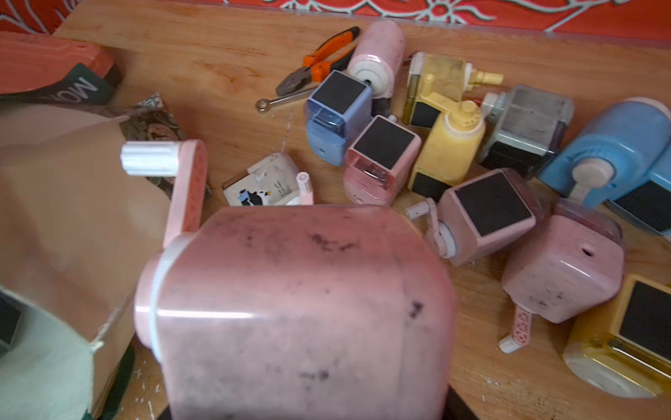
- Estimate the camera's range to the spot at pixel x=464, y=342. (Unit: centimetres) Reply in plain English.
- The estimated depth of the spot at pixel x=464, y=342 from the camera is 28.0 cm.
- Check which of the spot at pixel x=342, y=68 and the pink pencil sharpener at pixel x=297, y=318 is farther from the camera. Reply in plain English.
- Between the spot at pixel x=342, y=68 and the pink pencil sharpener at pixel x=297, y=318, the one lying at greater depth is the spot at pixel x=342, y=68.
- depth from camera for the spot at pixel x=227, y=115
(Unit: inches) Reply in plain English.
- The estimated depth of the spot at pixel x=227, y=115 from the camera is 16.7 in.
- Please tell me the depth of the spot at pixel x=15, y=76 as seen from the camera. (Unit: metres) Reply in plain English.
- The estimated depth of the spot at pixel x=15, y=76 from the camera is 0.420 m.
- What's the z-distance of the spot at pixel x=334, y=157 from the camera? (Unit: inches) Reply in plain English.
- The distance between the lens and the spot at pixel x=334, y=157 is 13.6 in.
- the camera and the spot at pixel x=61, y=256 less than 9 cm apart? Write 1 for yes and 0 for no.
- 0
